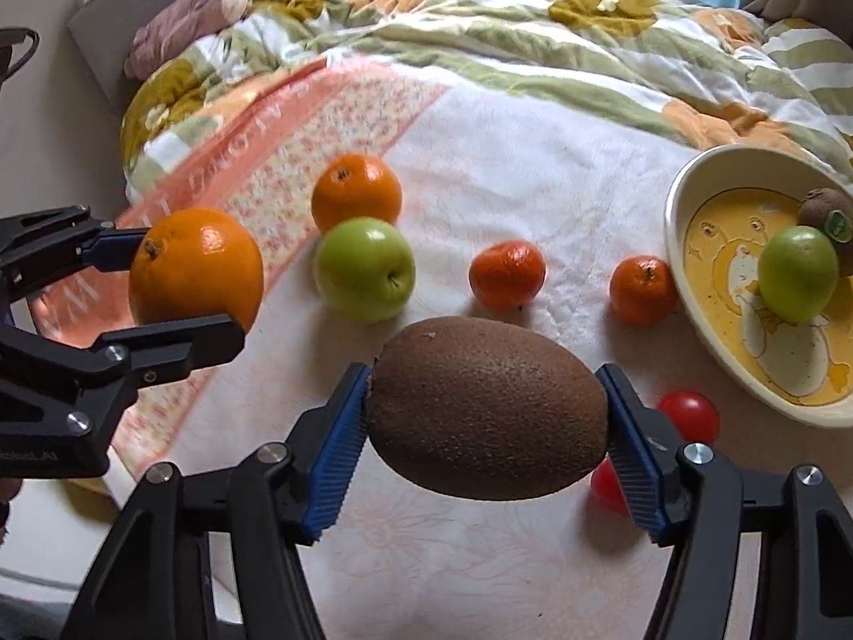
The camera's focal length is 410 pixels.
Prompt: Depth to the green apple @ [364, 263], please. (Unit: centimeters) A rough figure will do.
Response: Approximately 19 cm.

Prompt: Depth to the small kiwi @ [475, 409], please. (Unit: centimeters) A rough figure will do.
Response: Approximately 9 cm.

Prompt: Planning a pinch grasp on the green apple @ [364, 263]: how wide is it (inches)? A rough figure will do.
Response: Approximately 2 in.

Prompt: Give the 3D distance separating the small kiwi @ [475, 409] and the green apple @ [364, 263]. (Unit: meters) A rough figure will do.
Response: Approximately 0.12 m.

